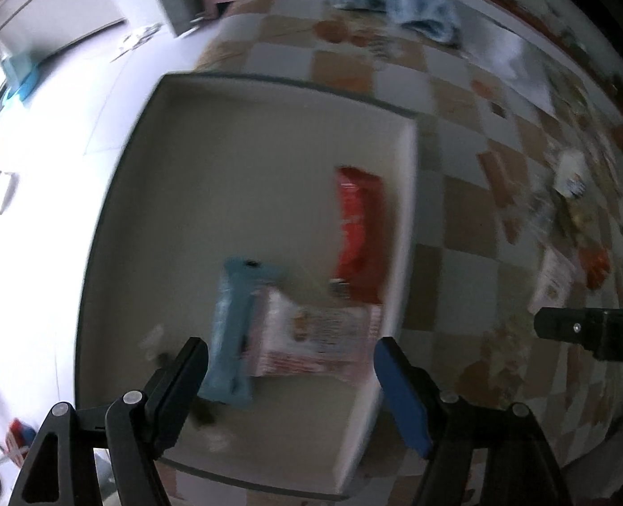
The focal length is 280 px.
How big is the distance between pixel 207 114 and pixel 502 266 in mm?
286

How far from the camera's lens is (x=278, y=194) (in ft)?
0.635

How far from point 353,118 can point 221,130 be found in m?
0.106

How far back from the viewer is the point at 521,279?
0.202m

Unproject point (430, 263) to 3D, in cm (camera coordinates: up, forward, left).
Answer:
(-0.7, 19.6, -9.0)

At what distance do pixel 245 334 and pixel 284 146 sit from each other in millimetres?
140

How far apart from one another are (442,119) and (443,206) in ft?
0.311

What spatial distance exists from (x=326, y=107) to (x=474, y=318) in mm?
206

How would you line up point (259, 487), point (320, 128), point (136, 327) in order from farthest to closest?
1. point (320, 128)
2. point (136, 327)
3. point (259, 487)

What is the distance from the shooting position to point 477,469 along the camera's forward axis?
16.7cm

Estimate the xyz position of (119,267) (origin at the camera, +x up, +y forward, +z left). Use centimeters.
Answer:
(-0.9, 17.3, 14.5)

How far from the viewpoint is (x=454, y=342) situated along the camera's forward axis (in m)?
0.187

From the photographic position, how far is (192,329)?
17.2 cm

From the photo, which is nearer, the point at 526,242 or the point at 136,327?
the point at 136,327

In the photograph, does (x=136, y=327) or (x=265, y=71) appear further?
(x=265, y=71)

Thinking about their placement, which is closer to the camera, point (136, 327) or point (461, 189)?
point (136, 327)

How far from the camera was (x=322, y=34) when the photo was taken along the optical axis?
9.22 inches

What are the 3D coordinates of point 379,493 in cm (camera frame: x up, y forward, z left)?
(-20.0, 15.9, -6.3)

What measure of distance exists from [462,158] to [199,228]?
232 millimetres

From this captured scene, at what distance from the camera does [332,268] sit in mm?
187

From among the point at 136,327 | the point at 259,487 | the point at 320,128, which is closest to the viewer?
the point at 259,487

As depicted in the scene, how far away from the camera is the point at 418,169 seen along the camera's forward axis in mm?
209

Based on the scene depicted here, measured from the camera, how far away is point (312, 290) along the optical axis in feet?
0.603
